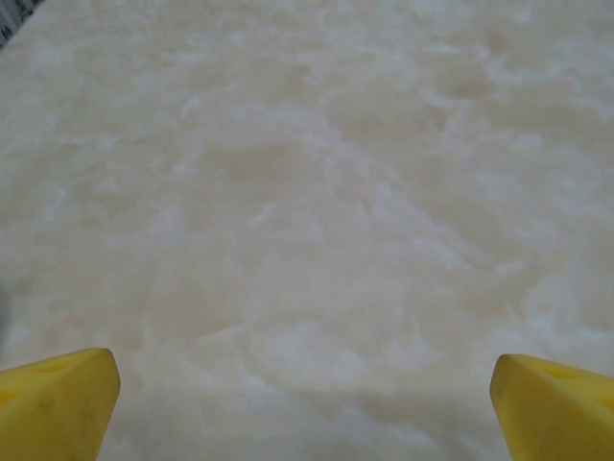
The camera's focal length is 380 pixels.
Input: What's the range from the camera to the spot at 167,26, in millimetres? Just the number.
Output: 313
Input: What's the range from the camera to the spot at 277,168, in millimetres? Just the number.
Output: 213
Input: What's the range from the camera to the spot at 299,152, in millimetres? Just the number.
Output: 219
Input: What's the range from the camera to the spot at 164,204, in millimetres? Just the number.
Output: 203
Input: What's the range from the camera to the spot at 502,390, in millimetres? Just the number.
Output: 90
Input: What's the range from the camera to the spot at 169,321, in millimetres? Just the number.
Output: 165
